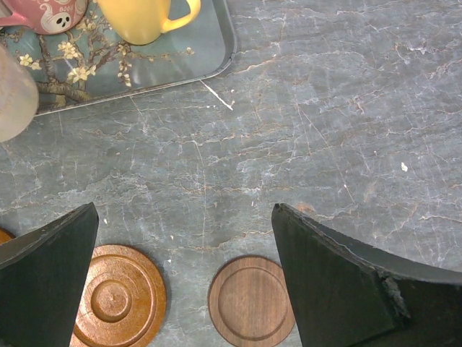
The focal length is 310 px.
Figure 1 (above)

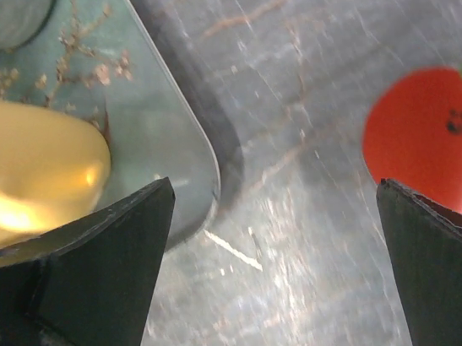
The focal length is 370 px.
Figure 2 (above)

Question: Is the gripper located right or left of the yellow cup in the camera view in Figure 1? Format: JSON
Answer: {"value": "right"}

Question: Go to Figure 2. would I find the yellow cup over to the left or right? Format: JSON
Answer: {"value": "left"}

